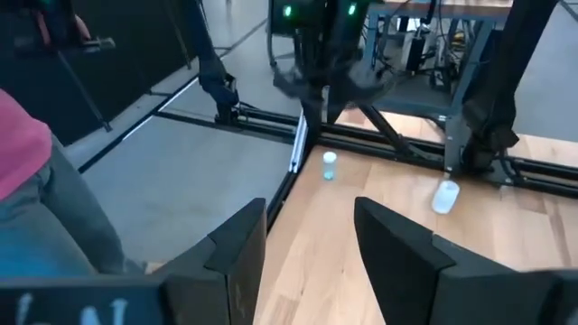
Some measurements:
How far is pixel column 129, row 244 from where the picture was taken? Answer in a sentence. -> From where the picture was taken, pixel column 129, row 244 is about 1.55 m away.
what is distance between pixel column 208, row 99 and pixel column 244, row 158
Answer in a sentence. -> The segment joining pixel column 208, row 99 and pixel column 244, row 158 has a length of 0.95 m.
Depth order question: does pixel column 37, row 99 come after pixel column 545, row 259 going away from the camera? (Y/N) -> Y
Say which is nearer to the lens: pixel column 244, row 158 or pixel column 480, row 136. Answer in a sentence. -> Of pixel column 244, row 158 and pixel column 480, row 136, the shallower in depth is pixel column 480, row 136.
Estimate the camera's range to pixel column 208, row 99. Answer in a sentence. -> Relative to the camera, pixel column 208, row 99 sits at a depth of 2.67 m.
